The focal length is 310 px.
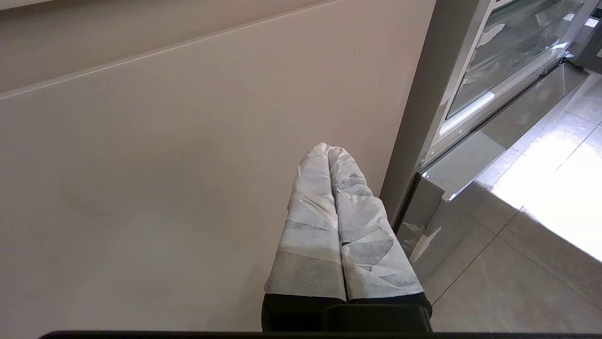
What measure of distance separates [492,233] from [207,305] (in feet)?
3.867

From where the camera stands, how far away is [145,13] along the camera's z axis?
0.159 metres

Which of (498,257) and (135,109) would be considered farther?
(498,257)

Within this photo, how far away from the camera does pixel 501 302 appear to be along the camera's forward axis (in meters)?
1.024

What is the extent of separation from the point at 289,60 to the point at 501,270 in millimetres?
1195

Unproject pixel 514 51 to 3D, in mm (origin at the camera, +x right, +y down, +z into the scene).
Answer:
(350, -207, 509)

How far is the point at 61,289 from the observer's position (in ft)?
0.693

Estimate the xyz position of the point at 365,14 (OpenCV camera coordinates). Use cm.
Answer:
(5.1, -13.5, 25.6)

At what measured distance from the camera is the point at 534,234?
1186mm

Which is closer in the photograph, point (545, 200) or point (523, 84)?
point (523, 84)

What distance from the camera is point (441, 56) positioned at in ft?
1.141

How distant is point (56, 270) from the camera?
201 mm

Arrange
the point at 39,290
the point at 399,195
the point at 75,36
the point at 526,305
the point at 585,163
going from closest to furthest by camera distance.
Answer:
the point at 75,36 < the point at 39,290 < the point at 399,195 < the point at 526,305 < the point at 585,163

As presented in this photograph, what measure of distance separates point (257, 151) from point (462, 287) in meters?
1.063

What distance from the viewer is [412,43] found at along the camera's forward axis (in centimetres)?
32.6

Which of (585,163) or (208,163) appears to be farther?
(585,163)

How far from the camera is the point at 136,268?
0.812 ft

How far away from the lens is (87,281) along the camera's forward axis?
22.2 centimetres

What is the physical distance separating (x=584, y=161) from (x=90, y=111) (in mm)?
1901

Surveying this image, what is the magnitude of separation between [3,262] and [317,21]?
0.831 ft

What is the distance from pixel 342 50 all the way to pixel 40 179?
0.229 meters

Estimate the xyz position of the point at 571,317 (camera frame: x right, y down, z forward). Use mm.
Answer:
(868, 460, 1001)

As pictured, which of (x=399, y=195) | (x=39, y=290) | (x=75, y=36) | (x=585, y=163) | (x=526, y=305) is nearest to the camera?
(x=75, y=36)
